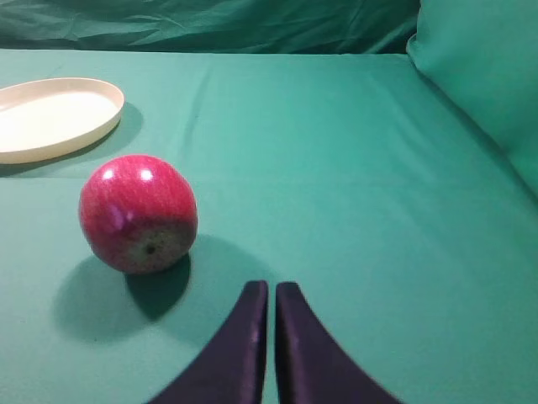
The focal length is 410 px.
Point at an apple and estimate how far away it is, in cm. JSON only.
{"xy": [137, 214], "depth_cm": 26.0}
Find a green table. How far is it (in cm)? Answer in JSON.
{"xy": [336, 186], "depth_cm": 39.1}
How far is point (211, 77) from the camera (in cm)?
59.9
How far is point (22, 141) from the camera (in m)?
0.46
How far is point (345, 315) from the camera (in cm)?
27.8
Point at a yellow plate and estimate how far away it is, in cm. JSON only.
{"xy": [50, 119], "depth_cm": 49.9}
